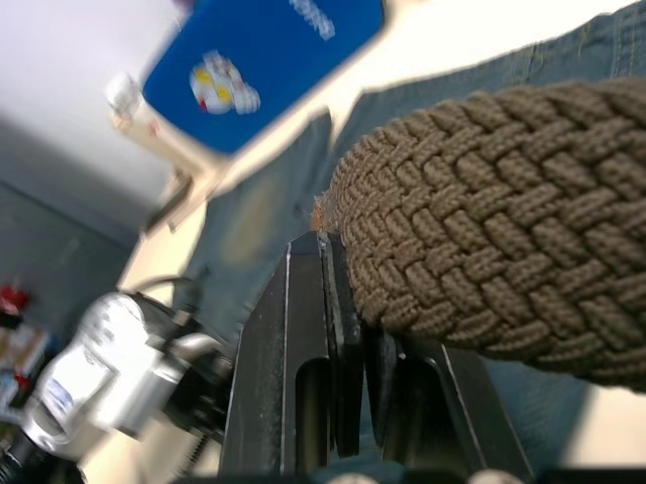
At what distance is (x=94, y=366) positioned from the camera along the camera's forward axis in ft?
0.833

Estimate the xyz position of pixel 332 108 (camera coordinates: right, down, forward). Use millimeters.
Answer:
(12, -165, 507)

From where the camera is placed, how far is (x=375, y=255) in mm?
62

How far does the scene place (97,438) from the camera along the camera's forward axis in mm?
270

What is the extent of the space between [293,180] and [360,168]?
0.405 m

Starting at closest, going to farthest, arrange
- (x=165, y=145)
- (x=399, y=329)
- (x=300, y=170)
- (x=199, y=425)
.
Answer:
(x=399, y=329)
(x=199, y=425)
(x=300, y=170)
(x=165, y=145)

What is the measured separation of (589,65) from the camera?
25.4 centimetres

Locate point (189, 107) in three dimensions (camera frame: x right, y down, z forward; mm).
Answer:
(-201, -196, 593)

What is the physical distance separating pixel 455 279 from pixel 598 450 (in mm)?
161

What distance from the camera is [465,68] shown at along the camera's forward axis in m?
0.347

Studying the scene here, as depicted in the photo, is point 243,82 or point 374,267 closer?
point 374,267

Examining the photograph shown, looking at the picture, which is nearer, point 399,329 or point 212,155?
point 399,329

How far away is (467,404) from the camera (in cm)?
5.8

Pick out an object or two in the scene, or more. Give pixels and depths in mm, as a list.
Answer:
- woven strap (483, 233): 56 mm

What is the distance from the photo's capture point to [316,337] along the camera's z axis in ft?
0.198

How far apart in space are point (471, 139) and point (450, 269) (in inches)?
0.75

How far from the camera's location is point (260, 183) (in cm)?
54.8

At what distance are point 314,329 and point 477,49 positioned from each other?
365 mm
